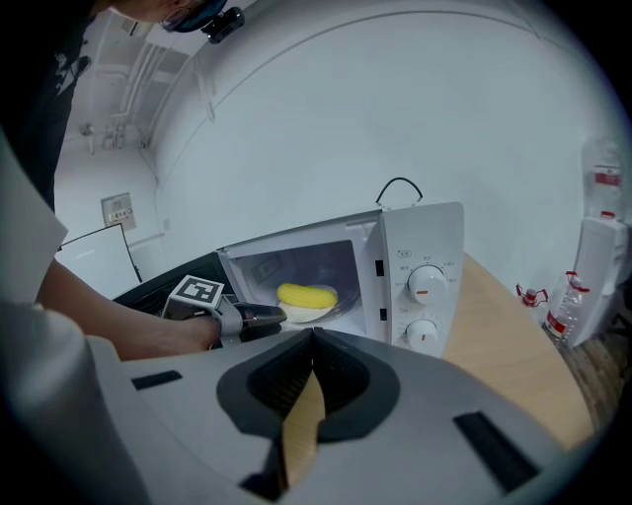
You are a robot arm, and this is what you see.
What depth does the camera see the spot at (x=374, y=258) at in cm? -> 17 cm
What distance separates the spot at (x=243, y=288) from the camera in cm? -> 32 cm
In terms of distance to the camera, which is greater: the spot at (x=385, y=303) or the spot at (x=206, y=260)? -> the spot at (x=206, y=260)
Work out how far the spot at (x=253, y=170) is from the camera's viewpoint. Give it in cm. -> 51 cm
